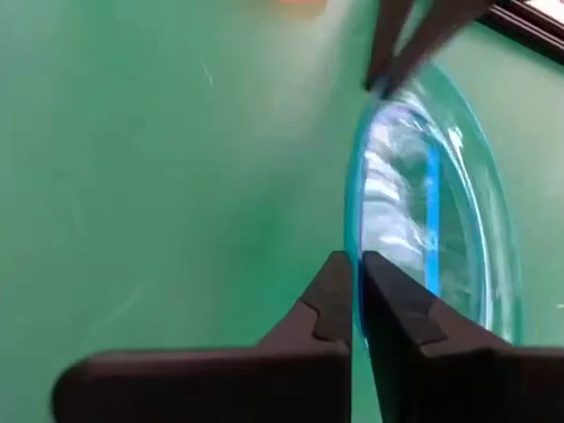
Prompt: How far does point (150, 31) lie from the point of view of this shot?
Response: Around 27.5 cm.

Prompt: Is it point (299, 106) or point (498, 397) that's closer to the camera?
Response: Point (498, 397).

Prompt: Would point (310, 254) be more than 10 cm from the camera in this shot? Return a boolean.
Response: True

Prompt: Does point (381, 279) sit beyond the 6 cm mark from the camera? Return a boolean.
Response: True

